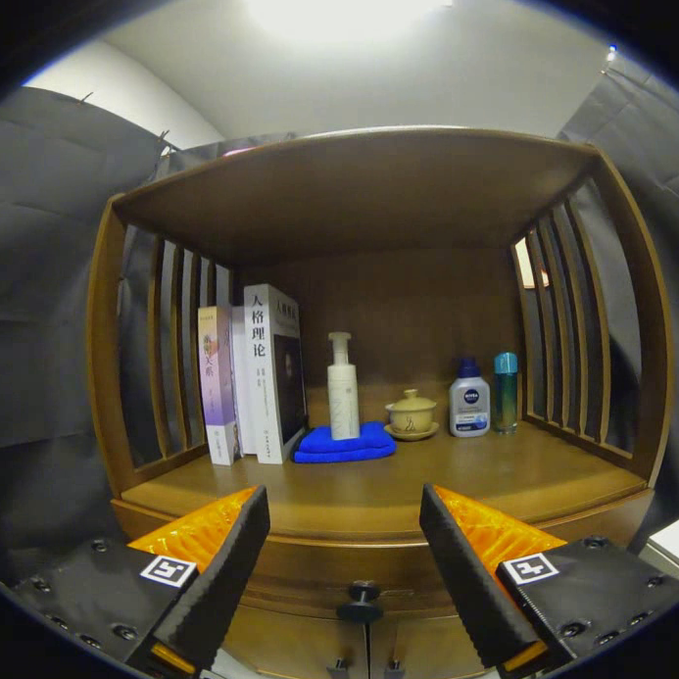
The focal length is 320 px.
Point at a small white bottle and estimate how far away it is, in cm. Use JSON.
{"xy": [469, 400], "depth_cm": 44.9}
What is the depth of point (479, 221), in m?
0.411
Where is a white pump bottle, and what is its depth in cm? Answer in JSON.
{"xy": [342, 390], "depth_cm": 45.5}
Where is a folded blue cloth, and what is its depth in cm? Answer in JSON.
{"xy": [345, 444], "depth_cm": 40.3}
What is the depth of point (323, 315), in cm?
56.8
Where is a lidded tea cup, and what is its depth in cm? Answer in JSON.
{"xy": [412, 414], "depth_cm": 45.2}
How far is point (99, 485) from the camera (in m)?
0.610
